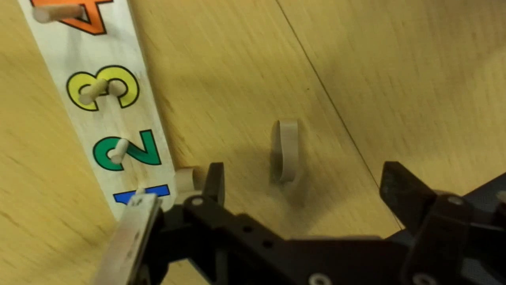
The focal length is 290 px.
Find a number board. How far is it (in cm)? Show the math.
Location: (136, 107)
Opposite edges: (68, 115), (149, 79)
Size in pixels = sqrt((149 - 68)**2 + (115 - 79)**2) = 89 px
Actual size ~ 5.5 cm
Depth = focal length * actual size / size in pixels = 290 * 5.5 / 89 = 17.9 cm
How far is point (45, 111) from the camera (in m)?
0.186
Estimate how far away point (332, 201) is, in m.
0.258
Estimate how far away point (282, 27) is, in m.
0.185
